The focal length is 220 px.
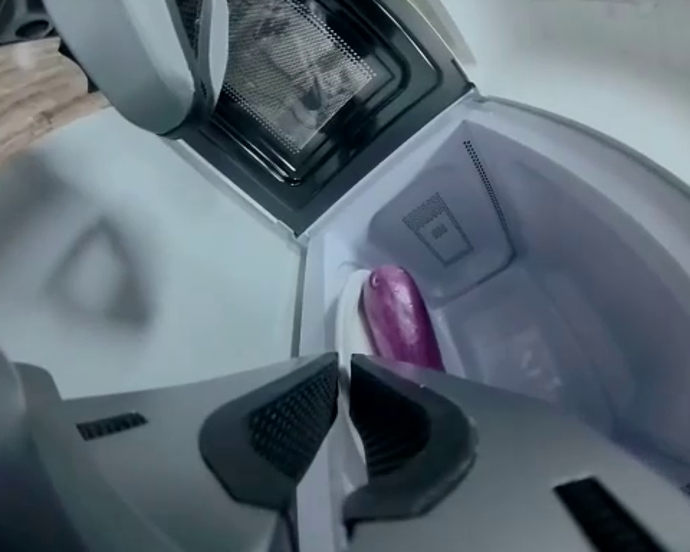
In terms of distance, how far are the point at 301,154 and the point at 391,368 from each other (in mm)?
202

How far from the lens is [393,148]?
7.02 inches

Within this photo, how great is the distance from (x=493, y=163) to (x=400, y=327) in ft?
0.548

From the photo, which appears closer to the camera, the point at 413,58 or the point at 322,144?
the point at 413,58

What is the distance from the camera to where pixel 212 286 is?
0.523 feet

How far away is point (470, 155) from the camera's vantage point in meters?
0.168

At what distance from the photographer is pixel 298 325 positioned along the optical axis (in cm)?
20.7

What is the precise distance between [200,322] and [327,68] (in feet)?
0.762

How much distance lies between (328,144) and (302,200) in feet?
0.211

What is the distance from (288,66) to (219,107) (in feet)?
0.260

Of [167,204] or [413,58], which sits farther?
[167,204]

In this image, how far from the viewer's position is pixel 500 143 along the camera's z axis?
0.387ft

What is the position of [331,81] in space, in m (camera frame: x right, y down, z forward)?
(-0.013, -0.172, 0.150)

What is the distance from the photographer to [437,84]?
0.440ft

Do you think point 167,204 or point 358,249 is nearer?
point 167,204

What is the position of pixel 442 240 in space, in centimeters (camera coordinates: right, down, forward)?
(13.9, -4.8, 29.2)

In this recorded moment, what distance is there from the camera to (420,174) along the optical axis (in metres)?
0.186

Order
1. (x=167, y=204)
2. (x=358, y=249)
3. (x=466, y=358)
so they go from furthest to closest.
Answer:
(x=466, y=358)
(x=358, y=249)
(x=167, y=204)

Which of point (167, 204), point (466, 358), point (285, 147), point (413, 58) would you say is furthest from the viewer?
point (466, 358)

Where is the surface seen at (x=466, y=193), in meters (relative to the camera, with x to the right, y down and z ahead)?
(0.139, -0.092, 0.217)

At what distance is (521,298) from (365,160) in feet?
1.012

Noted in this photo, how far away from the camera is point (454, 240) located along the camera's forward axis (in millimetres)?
294

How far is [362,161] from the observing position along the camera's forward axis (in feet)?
0.622
